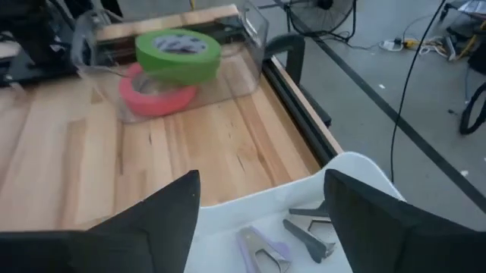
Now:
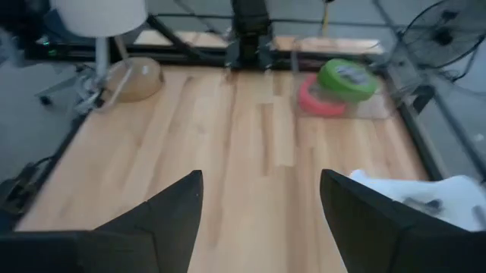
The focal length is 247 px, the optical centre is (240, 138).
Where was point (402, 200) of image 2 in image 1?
[285, 214]
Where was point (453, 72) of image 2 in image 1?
[345, 33]
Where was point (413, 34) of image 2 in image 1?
[299, 4]
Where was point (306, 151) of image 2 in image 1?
[134, 179]
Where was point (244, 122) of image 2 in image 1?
[31, 161]
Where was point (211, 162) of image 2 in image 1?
out of view
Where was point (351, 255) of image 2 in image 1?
on the gripper
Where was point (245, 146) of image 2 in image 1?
[25, 205]
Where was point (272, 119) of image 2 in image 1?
[84, 142]
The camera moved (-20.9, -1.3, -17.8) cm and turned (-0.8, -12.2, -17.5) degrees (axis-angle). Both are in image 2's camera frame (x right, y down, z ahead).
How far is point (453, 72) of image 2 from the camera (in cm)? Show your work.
Same point in image 1: (345, 33)
Lens distortion: small
Corrected for the turn = (345, 33) rotated by (0.8, 12.2, 17.5) degrees = (448, 64)
Disparity in y = 64 - 72 = -8 px, too small to triangulate
Estimated depth ~ 203.4 cm
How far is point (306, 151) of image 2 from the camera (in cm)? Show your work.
Same point in image 1: (134, 179)
Lens distortion: small
Corrected for the turn = (134, 179) rotated by (0.8, 12.2, 17.5) degrees = (185, 149)
Disparity in x = 185 - 306 = -121 px
Pixels from centre = 185 - 240 = -55 px
Depth = (focal length * move right - pixels from centre * move ahead) / disparity = (247 * (-20.9) - (-55) * (-17.8)) / (-121) = (-5162.3 - 979) / (-121) = -6141.3 / (-121) = 50.8 cm
